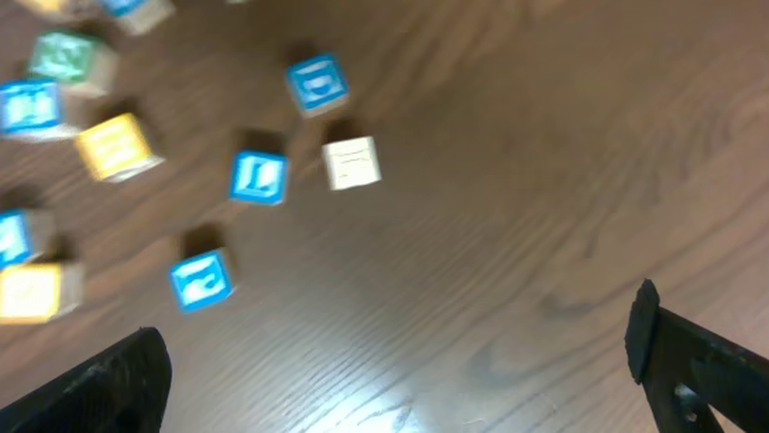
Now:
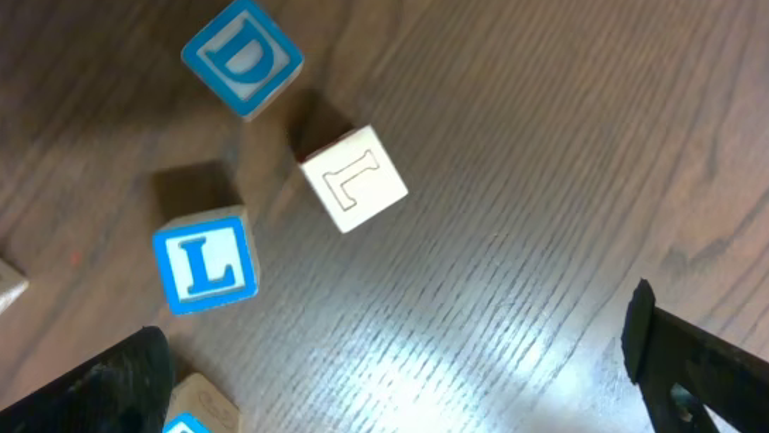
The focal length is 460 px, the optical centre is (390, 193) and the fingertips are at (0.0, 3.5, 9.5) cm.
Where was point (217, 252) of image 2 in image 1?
[268, 173]
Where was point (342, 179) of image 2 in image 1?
[343, 160]
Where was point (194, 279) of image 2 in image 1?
[250, 182]
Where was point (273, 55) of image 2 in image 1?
[335, 84]
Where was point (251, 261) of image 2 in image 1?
[283, 184]
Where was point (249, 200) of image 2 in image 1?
[291, 159]
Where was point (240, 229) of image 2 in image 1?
[284, 165]
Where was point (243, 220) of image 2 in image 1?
[286, 163]
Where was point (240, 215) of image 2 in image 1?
[286, 160]
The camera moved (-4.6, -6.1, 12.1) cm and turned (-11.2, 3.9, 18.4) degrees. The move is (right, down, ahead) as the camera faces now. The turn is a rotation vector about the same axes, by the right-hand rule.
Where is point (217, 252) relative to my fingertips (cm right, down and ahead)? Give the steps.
Match in image 1: (268, 173)
Lens distortion: small
Corrected for the turn = (268, 173) rotated by (11.2, -3.9, -18.4) degrees = (217, 128)
Shift in y = 128 - 252 = -124 px
Pixels from centre = 128 - 193 = -65 px
Depth = (focal length * move down - pixels from centre * move ahead) / shift = (460 * (-6.1) - (-65) * 12.1) / (-124) = (-2806 - (-786.5)) / (-124) = -2019.5 / (-124) = 16.3 cm
Right of the camera = (x - centre x) * depth / focal length = (217 - 390) * 16.3 / 460 = -6.1 cm
Down from the camera = (y - centre y) * depth / focal length = (252 - 193) * 16.3 / 460 = 2.1 cm
Offset = (right, down, depth) - fingertips = (-6.1, 2.1, 16.3) - (0.0, 3.5, 9.5) = (-6.1, -1.4, 6.8) cm
Would the fingertips close on that exact spot? no
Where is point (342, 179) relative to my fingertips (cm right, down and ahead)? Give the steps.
Match in image 1: (343, 160)
Lens distortion: small
Corrected for the turn = (343, 160) rotated by (11.2, -3.9, -18.4) degrees = (286, 91)
Shift in y = 91 - 179 = -88 px
Pixels from centre = 91 - 193 = -102 px
Depth = (focal length * move down - pixels from centre * move ahead) / shift = (460 * (-6.1) - (-102) * 12.1) / (-88) = (-2806 - (-1234.2)) / (-88) = -1571.8 / (-88) = 17.9 cm
Right of the camera = (x - centre x) * depth / focal length = (342 - 390) * 17.9 / 460 = -1.9 cm
Down from the camera = (y - centre y) * depth / focal length = (179 - 193) * 17.9 / 460 = -0.5 cm
Offset = (right, down, depth) - fingertips = (-1.9, -0.5, 17.9) - (0.0, 3.5, 9.5) = (-1.9, -4.0, 8.4) cm
Would the fingertips close on that exact spot? no
